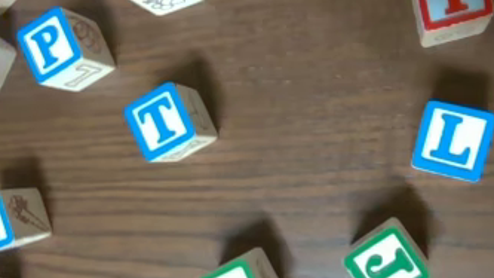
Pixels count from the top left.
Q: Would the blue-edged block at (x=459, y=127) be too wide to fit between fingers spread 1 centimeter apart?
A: yep
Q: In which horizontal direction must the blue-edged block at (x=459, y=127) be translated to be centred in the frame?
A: left
